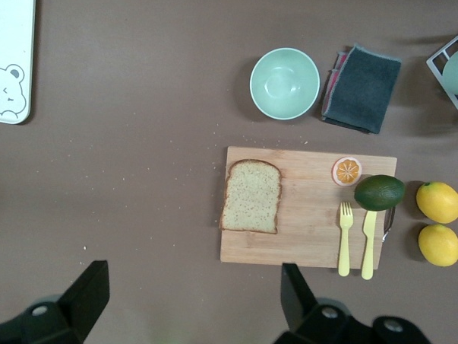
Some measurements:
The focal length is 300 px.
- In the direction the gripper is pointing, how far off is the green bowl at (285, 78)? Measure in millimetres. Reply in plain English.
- Still 390 mm.
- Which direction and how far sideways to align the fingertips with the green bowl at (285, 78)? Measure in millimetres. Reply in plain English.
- Roughly 139 mm right for the green bowl at (285, 78).
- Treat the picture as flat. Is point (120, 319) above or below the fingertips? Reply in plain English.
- In the picture, point (120, 319) is below the fingertips.
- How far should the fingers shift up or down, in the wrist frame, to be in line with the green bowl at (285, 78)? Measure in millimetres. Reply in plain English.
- 169 mm up.
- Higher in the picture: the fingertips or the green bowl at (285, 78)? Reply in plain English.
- In the picture, the green bowl at (285, 78) appears higher than the fingertips.
